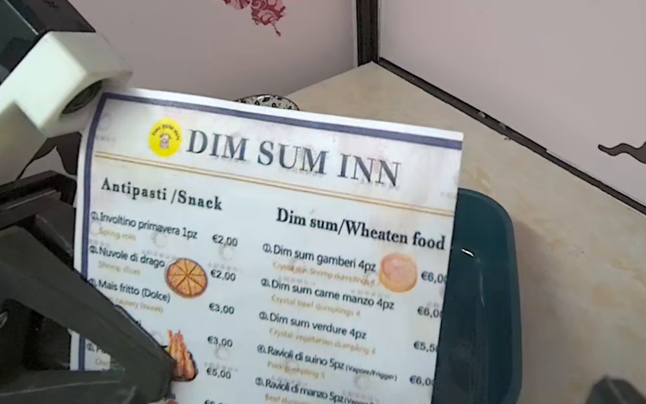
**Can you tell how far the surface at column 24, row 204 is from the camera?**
23.3 centimeters

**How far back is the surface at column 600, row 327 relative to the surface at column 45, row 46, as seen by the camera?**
32.9 centimeters

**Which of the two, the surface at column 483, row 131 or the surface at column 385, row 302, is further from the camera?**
the surface at column 483, row 131

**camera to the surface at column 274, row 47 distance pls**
87.4 centimeters

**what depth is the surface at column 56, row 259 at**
21.9 centimeters

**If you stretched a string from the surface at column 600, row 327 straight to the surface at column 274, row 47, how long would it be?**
61.1 centimeters

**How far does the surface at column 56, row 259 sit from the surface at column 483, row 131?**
65.7 centimeters

